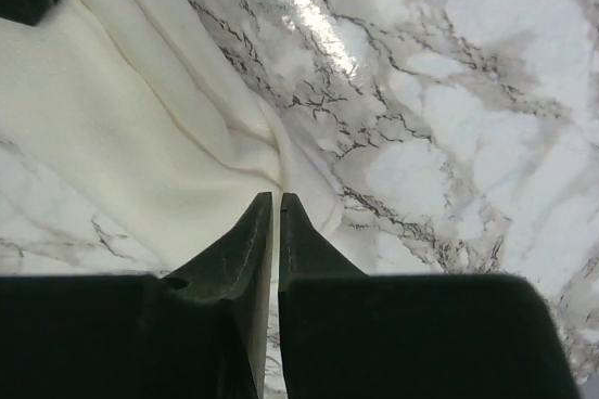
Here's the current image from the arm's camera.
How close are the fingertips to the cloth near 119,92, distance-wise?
7.4 centimetres
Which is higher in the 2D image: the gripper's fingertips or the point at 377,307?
the gripper's fingertips
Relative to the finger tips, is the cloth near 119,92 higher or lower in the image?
higher
